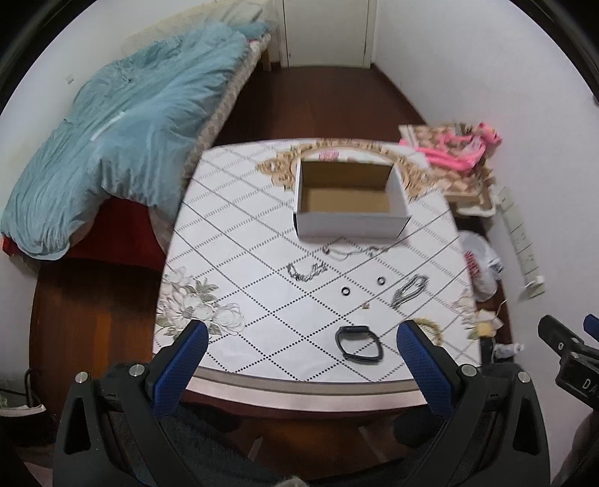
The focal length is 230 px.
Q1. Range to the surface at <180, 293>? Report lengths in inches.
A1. The camera is 13.7 in from the surface at <180, 293>.

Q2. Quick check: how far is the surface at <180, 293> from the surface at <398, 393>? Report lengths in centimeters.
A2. Around 38.0 cm, point to point.

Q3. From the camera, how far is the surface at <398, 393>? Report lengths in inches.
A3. 10.6 in.

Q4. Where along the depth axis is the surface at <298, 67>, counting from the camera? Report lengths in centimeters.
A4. Roughly 175.2 cm.

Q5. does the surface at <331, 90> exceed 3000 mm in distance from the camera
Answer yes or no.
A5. no

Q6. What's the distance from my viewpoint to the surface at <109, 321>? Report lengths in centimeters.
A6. About 75.0 cm.

